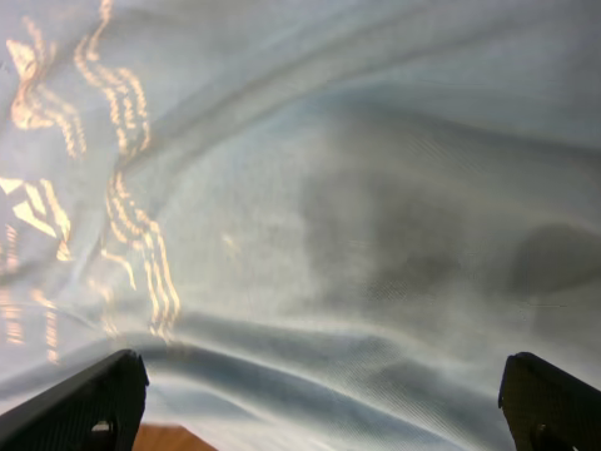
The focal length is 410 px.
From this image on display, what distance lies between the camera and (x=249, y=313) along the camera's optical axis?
19.6 cm

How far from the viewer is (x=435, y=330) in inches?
5.35

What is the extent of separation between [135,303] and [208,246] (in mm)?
112

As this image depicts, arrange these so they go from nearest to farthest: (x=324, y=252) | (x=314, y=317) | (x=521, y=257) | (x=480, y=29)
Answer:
(x=480, y=29) → (x=521, y=257) → (x=324, y=252) → (x=314, y=317)

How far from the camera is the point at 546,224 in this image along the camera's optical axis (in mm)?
96

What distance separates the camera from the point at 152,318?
0.870ft

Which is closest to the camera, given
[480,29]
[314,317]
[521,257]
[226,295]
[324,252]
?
[480,29]

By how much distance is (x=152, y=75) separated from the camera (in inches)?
5.80

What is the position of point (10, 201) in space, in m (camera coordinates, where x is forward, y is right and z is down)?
(0.293, -0.202, -0.017)

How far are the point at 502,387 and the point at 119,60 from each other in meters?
0.163

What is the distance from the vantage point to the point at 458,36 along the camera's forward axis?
3.40 inches

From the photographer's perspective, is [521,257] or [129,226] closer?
[521,257]

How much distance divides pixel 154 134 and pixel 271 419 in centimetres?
17.8

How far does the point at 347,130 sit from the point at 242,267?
0.286 ft

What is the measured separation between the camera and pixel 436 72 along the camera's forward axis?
93 millimetres

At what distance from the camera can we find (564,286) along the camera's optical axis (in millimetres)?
102

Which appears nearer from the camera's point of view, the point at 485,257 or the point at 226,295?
the point at 485,257

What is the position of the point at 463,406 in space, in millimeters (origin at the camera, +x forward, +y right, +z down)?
(147, 61, 67)

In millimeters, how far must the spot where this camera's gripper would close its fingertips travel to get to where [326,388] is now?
109

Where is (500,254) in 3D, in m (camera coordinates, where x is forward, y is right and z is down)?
(0.108, 0.055, 0.008)

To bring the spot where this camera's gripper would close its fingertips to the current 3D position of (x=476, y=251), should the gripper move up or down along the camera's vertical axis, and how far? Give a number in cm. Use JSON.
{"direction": "up", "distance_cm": 2.7}

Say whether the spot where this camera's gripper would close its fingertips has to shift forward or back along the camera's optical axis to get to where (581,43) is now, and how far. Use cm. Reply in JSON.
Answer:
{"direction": "back", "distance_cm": 2.0}

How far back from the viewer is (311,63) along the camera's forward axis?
4.34 inches

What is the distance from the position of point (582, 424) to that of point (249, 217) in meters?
0.121

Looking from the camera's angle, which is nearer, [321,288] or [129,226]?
[321,288]

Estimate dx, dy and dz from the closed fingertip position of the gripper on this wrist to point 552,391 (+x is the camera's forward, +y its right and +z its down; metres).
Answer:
(-0.023, 0.041, -0.004)

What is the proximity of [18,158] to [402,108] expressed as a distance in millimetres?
242
